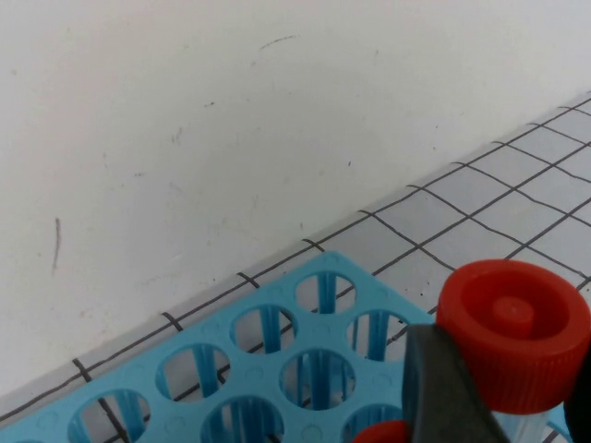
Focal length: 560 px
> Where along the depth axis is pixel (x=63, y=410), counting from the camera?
20.5 cm
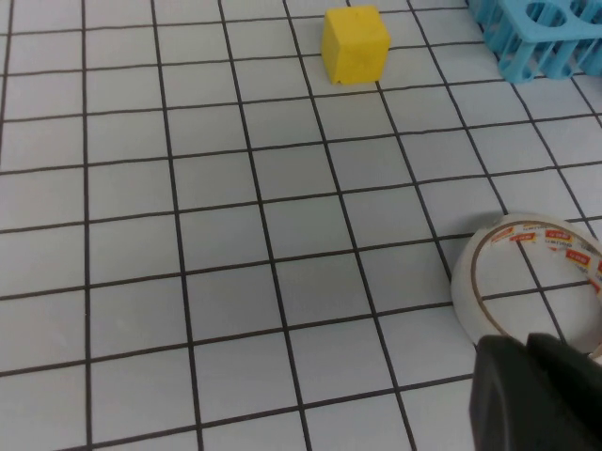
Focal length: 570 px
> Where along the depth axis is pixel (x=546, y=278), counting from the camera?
35.1 cm
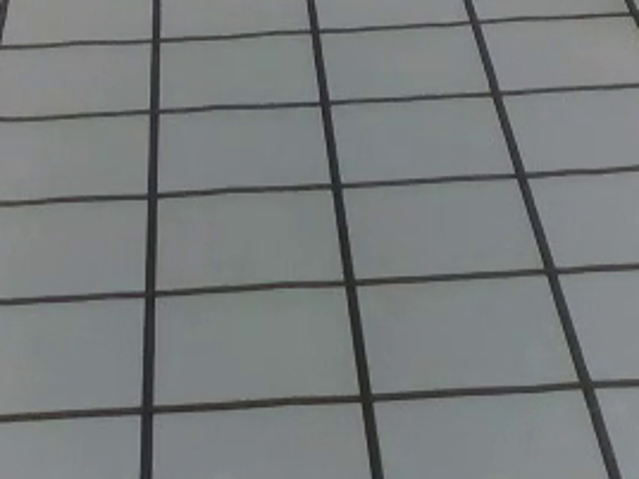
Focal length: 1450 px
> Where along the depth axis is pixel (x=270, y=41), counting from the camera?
47.7 cm
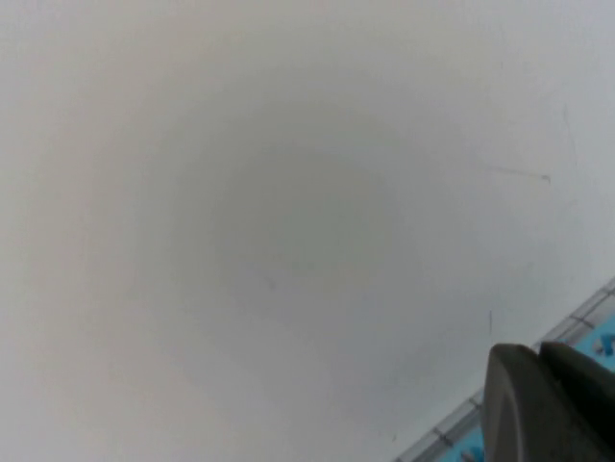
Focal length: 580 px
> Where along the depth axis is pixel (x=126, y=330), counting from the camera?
38.9 cm
